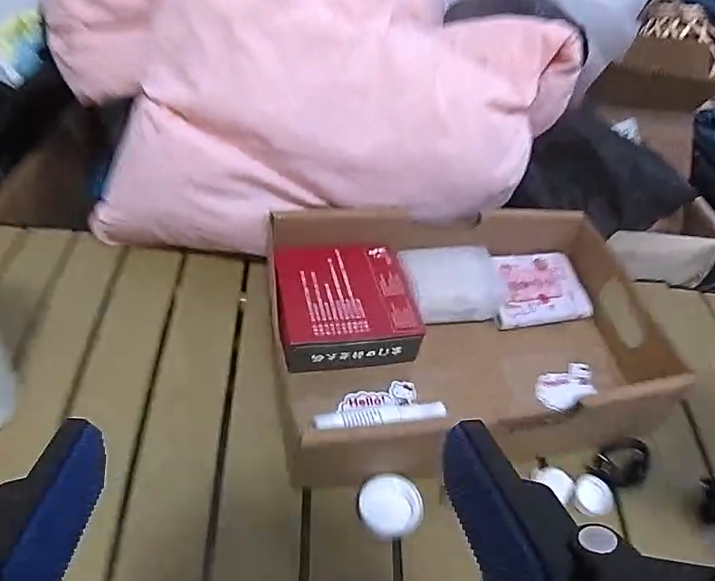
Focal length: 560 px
the point at column 287, row 302 distance from viewpoint (centimeters) = 41.5
pixel of the slatted wooden table = column 147, row 357
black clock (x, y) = not in this picture
red box (x, y) = column 343, row 298
the pink duvet located at column 275, row 65 distance from lens (centimeters) = 40.5
pixel of the shallow cardboard box = column 643, row 338
camera-to-point at column 695, row 473 distance (centimeters) = 39.6
